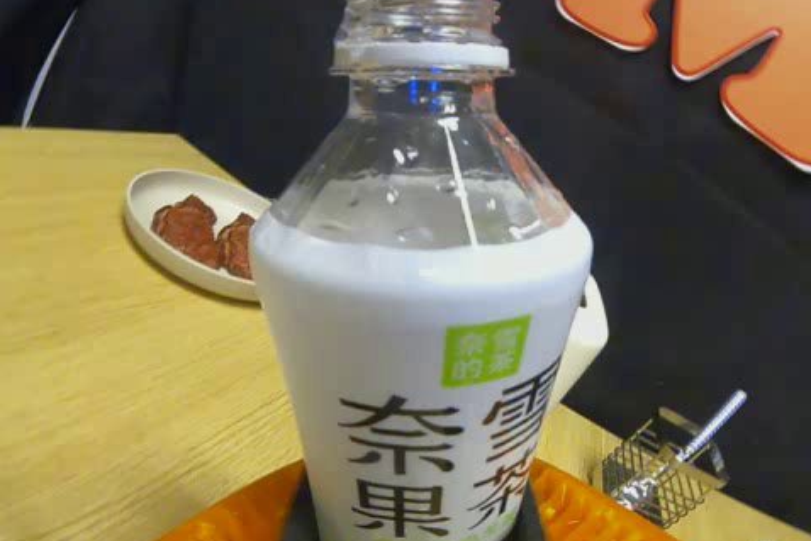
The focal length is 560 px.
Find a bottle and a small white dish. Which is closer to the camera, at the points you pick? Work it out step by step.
Bottle: at (416, 245), depth ≈ 7.5 cm
Small white dish: at (160, 190), depth ≈ 47.7 cm
Depths: 7.5 < 47.7
Closer: bottle
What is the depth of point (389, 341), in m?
0.075
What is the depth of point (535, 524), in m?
0.104
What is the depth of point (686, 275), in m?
0.522
